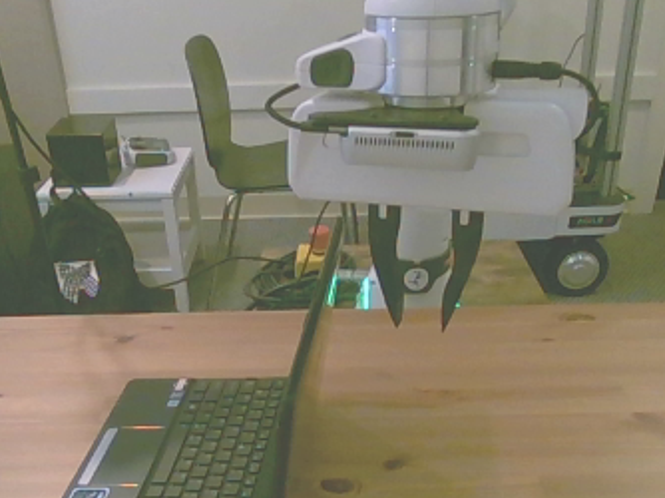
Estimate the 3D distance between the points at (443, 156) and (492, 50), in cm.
7.2
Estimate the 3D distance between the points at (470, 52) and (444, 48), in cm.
1.7
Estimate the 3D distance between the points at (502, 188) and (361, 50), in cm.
12.9
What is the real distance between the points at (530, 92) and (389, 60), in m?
0.094
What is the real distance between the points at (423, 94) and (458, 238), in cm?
11.0
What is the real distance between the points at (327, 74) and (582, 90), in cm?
16.2
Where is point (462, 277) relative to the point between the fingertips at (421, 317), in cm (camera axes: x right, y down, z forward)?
2.4, -2.6, -4.0
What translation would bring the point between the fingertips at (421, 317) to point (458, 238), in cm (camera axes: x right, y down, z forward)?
1.9, -5.3, -5.3
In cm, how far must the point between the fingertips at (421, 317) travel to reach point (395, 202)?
9.6
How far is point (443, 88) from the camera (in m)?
0.486
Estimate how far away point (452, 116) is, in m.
0.507
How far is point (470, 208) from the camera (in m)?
0.544
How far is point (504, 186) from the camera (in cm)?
52.2
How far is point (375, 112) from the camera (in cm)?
52.5
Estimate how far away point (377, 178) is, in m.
0.550
